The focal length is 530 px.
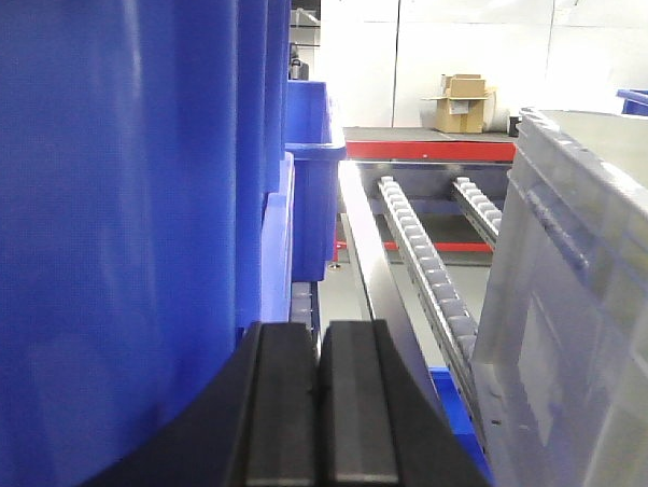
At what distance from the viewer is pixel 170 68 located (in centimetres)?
11.0

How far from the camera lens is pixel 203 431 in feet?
0.258

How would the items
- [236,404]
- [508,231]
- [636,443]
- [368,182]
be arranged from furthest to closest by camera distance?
[368,182]
[508,231]
[636,443]
[236,404]

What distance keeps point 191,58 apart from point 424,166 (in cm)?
112.4

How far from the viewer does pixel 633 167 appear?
40.2cm

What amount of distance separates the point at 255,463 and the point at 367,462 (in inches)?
0.63

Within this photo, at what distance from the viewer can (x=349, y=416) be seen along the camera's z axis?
0.278ft

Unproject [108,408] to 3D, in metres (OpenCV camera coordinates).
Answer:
(-0.050, 0.038, 0.125)

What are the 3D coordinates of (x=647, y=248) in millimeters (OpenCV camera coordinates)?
(122, 2, 204)

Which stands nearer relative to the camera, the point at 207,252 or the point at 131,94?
the point at 131,94

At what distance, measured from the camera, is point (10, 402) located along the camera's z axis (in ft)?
0.370

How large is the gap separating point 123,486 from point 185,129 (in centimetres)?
7.3

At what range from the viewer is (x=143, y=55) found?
4.11 inches

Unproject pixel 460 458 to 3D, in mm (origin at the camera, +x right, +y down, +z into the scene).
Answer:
(19, 30, 75)

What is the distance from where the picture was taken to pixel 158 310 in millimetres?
130

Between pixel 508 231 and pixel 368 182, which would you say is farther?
pixel 368 182

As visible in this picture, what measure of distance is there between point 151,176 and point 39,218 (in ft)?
0.079

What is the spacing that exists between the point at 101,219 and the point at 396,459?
0.072 m

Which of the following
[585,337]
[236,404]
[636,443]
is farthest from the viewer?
[585,337]

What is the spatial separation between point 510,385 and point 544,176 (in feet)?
0.573

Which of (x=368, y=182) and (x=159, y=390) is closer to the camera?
(x=159, y=390)

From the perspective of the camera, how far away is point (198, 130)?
115mm

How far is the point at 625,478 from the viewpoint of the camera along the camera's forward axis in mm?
228
